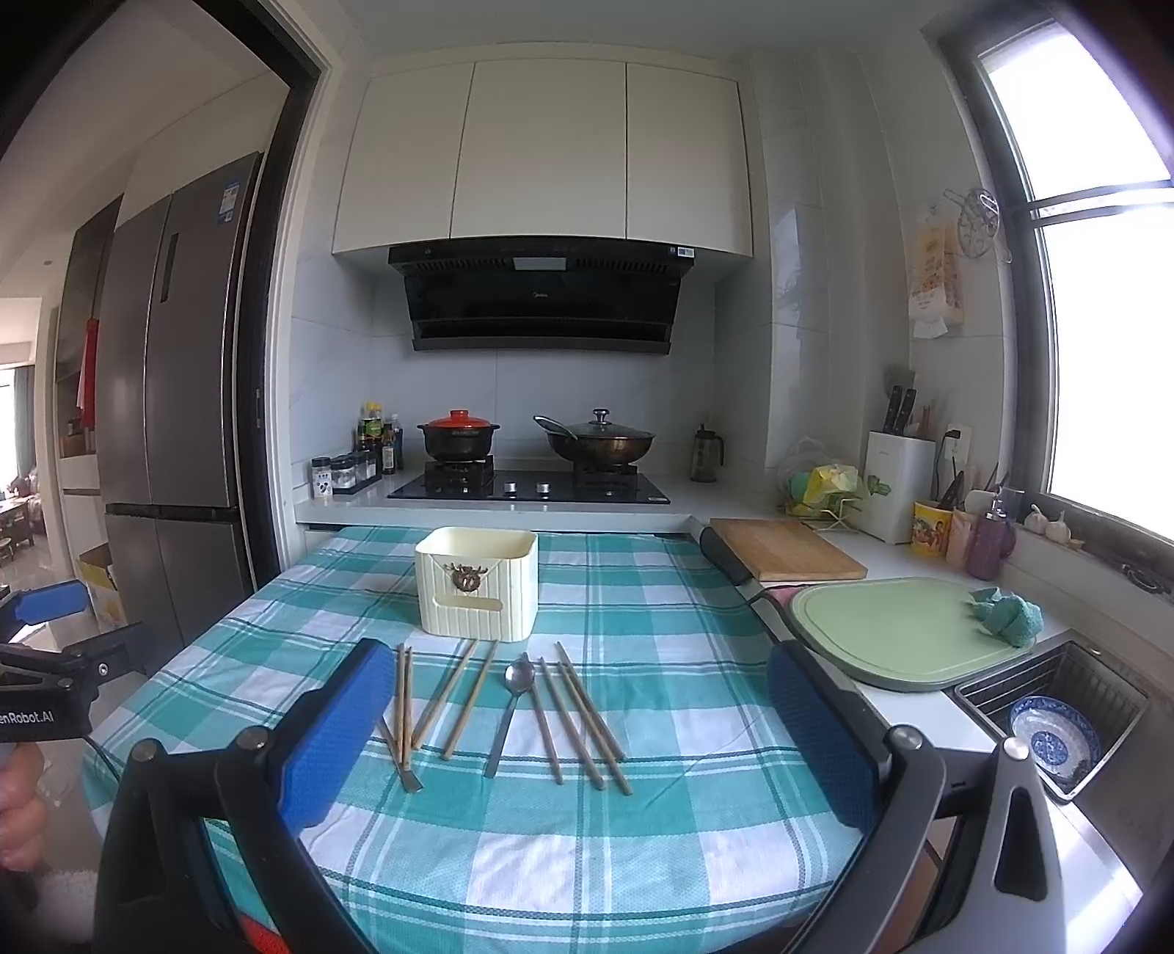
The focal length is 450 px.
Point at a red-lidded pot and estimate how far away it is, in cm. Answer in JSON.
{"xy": [459, 437], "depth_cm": 125.7}
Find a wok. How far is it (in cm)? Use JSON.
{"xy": [599, 441], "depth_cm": 120.9}
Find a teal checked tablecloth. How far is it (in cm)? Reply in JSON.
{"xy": [661, 808], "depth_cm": 32.3}
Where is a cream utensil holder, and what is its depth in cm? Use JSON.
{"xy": [478, 582], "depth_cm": 57.7}
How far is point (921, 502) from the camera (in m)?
0.823
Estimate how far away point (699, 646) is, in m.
0.599
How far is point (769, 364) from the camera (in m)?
1.097
